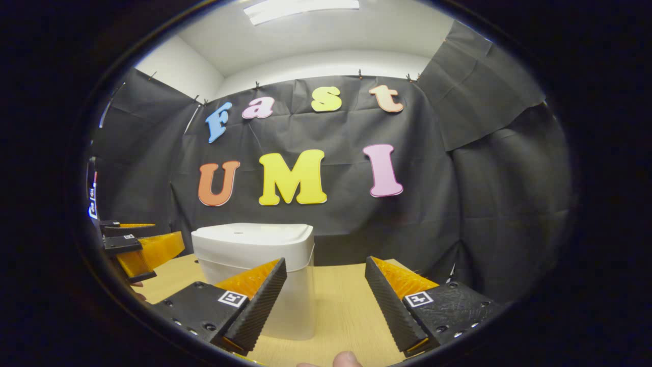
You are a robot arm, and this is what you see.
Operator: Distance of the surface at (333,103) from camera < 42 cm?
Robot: No
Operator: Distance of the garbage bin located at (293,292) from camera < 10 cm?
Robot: No
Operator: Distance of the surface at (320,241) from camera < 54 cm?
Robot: No
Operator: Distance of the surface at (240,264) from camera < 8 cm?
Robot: No
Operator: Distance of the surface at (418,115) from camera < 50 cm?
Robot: No
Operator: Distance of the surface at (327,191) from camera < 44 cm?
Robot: No
